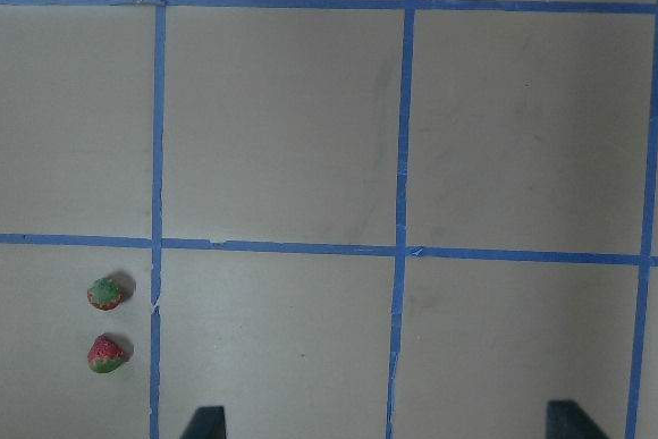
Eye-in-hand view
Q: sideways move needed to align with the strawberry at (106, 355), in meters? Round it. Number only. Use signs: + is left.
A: +0.25
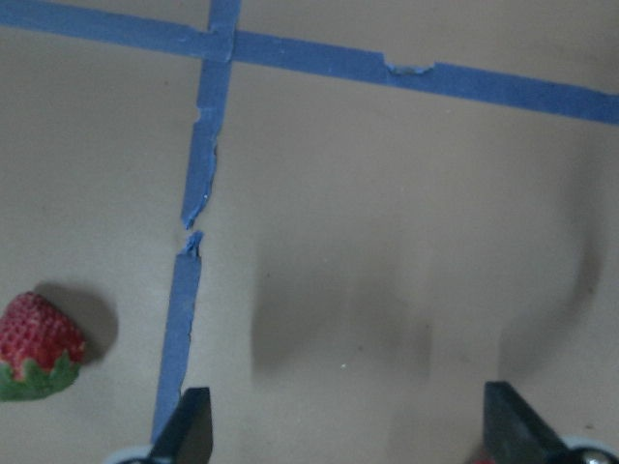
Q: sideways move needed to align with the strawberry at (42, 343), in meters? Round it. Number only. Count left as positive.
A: +0.10
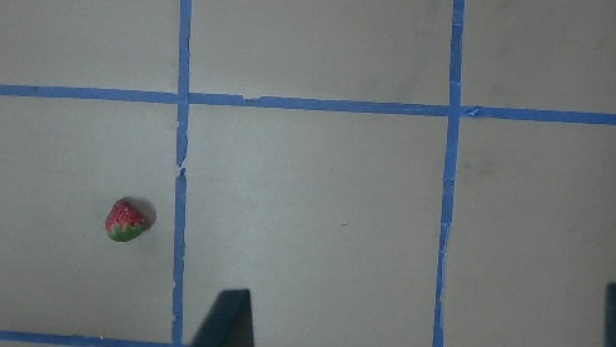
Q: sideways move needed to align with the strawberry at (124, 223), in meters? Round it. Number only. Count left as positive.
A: +0.24
